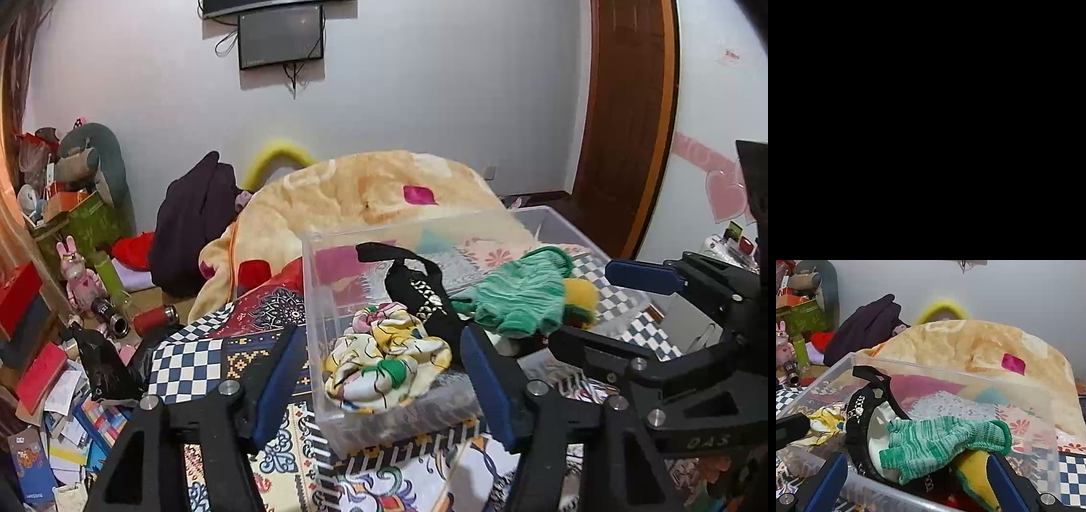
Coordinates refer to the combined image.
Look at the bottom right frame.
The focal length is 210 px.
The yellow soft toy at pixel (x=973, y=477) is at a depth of 14 cm.
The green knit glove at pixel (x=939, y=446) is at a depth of 14 cm.
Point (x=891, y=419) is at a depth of 19 cm.
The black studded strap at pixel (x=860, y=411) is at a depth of 18 cm.
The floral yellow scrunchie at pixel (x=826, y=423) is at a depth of 17 cm.
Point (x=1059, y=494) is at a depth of 12 cm.
